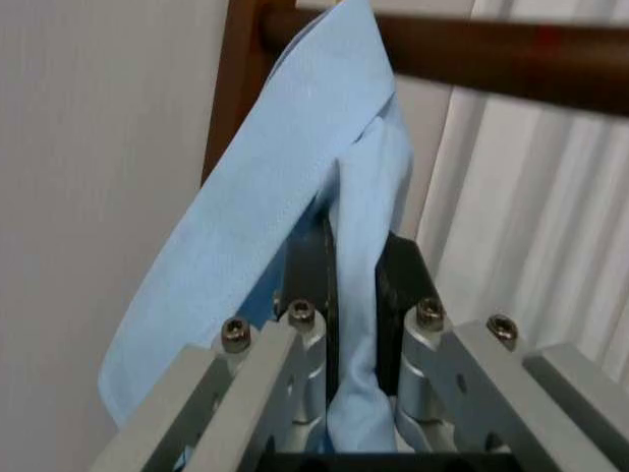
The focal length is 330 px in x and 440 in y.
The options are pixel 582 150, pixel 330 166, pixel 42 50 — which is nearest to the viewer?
pixel 330 166

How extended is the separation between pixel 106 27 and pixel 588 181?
1.777 feet

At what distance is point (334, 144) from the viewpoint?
120 millimetres

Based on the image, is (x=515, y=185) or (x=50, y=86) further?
(x=515, y=185)

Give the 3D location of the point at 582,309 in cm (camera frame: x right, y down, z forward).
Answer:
(33.8, 7.0, 41.4)

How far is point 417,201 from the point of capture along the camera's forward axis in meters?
0.554

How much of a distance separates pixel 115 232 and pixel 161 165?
6.7cm

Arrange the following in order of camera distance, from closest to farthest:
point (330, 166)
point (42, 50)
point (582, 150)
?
1. point (330, 166)
2. point (42, 50)
3. point (582, 150)

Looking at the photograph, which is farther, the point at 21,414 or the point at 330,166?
the point at 21,414

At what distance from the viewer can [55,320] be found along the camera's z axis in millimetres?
317

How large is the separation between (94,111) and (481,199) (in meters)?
0.492

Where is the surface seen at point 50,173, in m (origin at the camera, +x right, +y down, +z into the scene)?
(-0.232, -0.041, 0.288)

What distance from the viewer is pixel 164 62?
31.8cm

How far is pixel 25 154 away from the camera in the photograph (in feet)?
0.903

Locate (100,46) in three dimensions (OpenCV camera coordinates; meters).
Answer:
(-0.187, -0.124, 0.287)

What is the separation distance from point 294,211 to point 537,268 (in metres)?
0.448

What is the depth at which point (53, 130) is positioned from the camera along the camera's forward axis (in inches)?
11.10

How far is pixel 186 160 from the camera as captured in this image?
13.88 inches

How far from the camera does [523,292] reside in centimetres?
45.9

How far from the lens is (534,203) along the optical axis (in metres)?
0.447

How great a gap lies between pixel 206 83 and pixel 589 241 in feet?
1.559

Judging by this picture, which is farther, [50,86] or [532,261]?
[532,261]

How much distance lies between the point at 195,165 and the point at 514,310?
0.447 meters
